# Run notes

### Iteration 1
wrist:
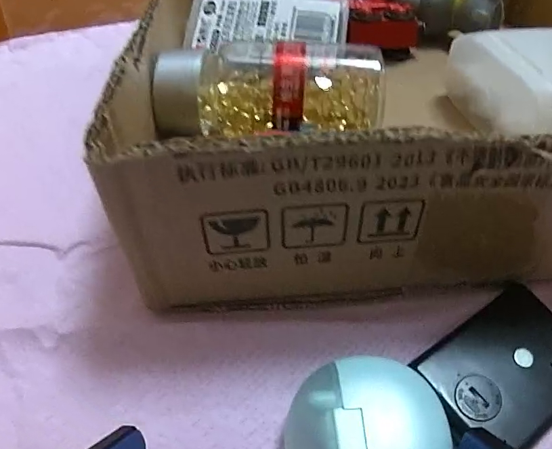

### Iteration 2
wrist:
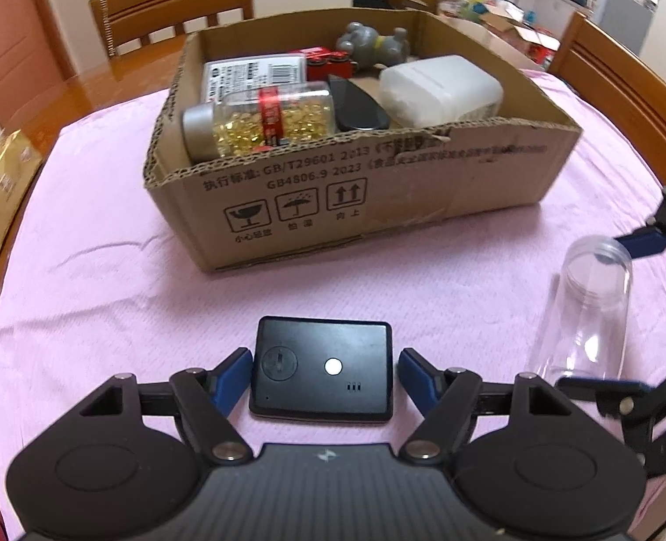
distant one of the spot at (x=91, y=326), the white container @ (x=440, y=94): white container @ (x=440, y=94)

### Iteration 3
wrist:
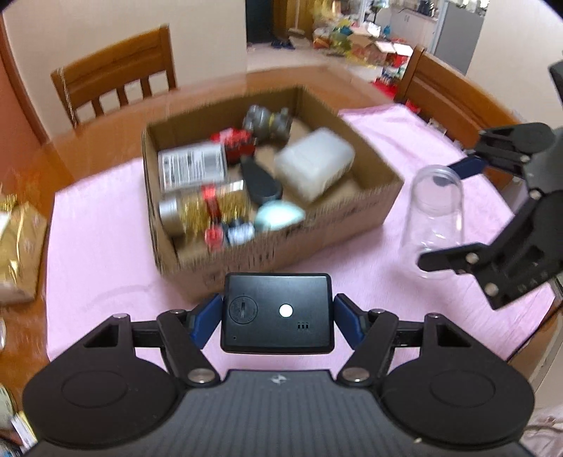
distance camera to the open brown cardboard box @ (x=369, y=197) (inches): 9.3
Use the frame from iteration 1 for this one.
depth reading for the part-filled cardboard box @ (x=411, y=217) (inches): 6.1
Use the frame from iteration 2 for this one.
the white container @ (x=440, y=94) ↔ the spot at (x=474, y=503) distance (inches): 8.6
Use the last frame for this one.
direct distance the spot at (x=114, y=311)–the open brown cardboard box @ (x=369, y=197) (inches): 11.5
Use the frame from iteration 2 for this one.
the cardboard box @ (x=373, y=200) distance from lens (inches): 6.5
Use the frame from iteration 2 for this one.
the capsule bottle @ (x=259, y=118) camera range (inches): 6.8
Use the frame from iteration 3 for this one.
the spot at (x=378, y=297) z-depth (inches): 10.3
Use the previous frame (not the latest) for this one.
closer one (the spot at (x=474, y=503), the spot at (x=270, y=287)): spot at (x=474, y=503)
